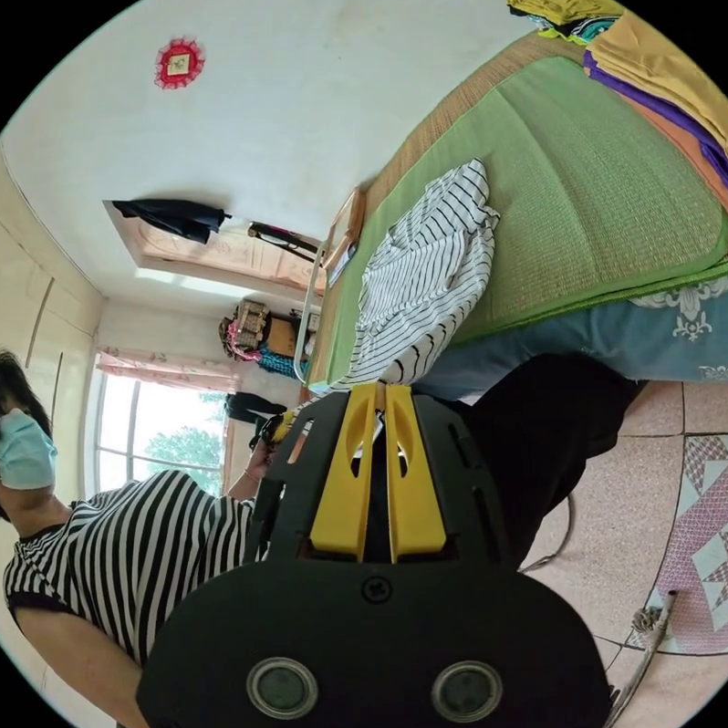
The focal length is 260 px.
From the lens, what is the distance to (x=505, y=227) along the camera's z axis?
1.248 ft

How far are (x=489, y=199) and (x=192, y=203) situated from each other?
186.5 cm

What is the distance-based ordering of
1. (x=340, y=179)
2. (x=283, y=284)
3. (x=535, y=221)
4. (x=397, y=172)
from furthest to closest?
(x=283, y=284) → (x=340, y=179) → (x=397, y=172) → (x=535, y=221)

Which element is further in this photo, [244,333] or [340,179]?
[244,333]

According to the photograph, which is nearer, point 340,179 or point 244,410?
point 340,179

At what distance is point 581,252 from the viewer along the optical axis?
0.811ft

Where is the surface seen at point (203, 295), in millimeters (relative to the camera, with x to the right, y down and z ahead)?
(-1947, -874, 2762)

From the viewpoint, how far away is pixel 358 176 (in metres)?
1.225

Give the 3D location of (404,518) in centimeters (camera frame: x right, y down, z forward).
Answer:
(1.1, 4.2, 6.1)

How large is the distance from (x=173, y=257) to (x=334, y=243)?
198.1 cm

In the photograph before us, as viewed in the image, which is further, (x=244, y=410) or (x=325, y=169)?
(x=244, y=410)

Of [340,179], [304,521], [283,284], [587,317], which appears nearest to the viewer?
[304,521]

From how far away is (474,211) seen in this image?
0.442m

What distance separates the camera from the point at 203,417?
3.237 metres

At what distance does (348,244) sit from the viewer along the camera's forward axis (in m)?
1.241

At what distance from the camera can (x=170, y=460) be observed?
2.963 m

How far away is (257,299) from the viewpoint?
9.235 ft

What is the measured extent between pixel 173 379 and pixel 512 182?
3.873 m

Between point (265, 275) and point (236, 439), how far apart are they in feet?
7.487

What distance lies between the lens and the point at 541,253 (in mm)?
309

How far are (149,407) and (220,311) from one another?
1.736m

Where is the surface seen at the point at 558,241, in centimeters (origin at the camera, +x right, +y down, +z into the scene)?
(27.5, -18.7, 28.3)

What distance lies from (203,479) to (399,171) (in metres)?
4.154
